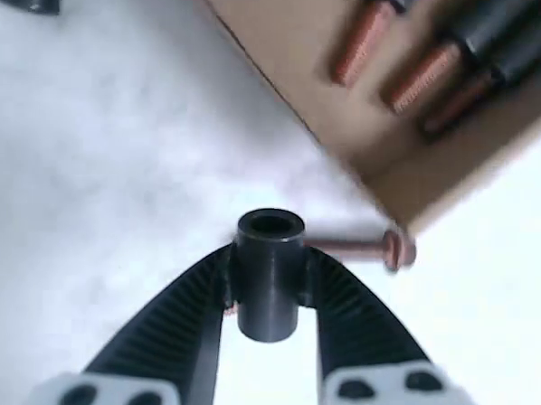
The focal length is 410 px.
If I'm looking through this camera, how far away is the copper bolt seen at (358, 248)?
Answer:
About 17.1 centimetres
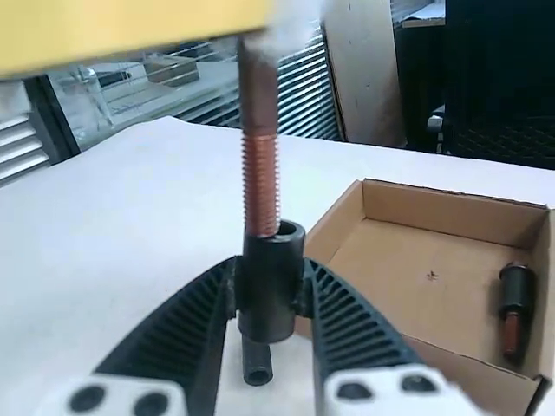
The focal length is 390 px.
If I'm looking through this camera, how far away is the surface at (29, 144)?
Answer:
About 63.8 centimetres
